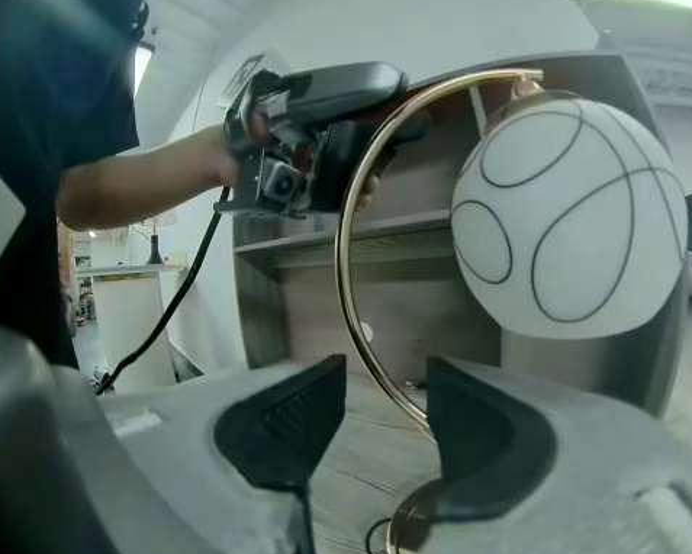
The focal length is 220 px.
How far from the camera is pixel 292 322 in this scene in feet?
2.187

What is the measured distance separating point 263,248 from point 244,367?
0.356m

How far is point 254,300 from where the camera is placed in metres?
0.630

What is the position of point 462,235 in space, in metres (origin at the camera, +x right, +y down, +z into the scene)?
(0.058, -0.020, 0.098)

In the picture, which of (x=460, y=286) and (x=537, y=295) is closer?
(x=537, y=295)

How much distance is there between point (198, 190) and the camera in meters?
0.211

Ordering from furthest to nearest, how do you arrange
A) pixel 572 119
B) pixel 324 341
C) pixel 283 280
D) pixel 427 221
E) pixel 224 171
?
pixel 283 280
pixel 324 341
pixel 427 221
pixel 224 171
pixel 572 119

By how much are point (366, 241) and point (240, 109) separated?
364mm

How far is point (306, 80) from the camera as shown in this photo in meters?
0.118

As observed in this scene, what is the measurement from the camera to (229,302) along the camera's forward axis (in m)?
0.928

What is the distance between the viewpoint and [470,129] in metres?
0.319

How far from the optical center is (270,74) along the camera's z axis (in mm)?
125

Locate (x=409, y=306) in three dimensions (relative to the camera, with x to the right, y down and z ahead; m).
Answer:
(0.130, 0.064, 0.440)

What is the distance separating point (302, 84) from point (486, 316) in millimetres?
427

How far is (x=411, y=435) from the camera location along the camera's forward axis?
0.309 m

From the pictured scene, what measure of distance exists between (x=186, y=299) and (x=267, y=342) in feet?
3.367

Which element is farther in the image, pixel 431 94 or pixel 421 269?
pixel 421 269

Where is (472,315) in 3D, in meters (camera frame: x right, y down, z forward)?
(0.231, 0.078, 0.367)

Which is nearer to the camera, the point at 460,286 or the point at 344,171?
the point at 344,171

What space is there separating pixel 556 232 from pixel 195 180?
28.4cm

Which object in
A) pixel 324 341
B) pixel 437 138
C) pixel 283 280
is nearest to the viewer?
pixel 437 138

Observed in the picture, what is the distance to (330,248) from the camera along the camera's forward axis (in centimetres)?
54.0

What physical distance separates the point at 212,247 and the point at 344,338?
2.709 ft
